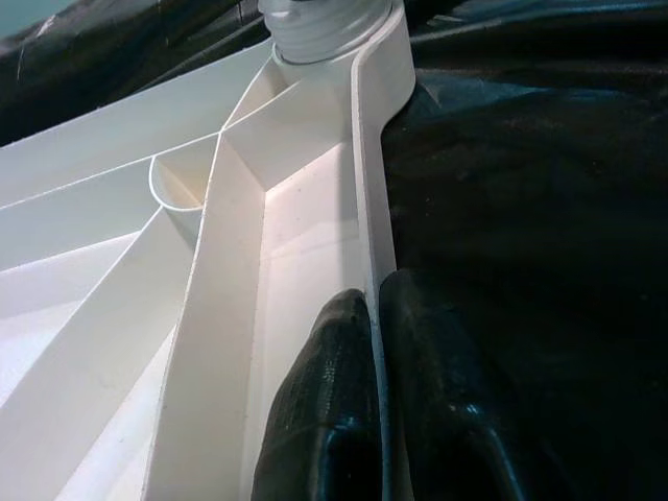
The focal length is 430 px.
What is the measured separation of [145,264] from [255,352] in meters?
0.05

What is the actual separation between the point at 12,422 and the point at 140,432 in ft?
0.11

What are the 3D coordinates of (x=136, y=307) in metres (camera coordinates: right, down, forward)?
(-0.069, 0.019, 0.144)

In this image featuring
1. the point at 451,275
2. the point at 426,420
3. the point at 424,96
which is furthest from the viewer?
the point at 424,96

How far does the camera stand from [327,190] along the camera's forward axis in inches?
6.62

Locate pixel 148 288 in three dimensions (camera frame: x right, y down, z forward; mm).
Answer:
(-65, 13, 145)

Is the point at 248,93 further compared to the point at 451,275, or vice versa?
the point at 248,93

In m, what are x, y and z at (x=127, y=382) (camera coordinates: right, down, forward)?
(-0.073, 0.045, 0.146)

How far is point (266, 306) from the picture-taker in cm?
14.3

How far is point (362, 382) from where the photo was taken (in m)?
0.07

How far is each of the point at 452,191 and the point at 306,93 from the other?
0.07 metres

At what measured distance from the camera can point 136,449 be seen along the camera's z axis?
0.418 ft

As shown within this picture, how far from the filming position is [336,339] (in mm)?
73

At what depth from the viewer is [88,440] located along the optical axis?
132 millimetres

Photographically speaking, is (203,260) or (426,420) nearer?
(426,420)

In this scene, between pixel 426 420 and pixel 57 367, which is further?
pixel 57 367

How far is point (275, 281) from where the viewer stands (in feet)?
0.48

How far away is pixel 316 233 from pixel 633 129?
0.334ft

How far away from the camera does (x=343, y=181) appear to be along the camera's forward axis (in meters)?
0.16

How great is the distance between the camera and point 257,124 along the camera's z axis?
171 millimetres

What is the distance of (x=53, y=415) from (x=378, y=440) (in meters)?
0.11

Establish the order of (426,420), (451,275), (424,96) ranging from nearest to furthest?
(426,420), (451,275), (424,96)

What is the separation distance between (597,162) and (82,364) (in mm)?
165
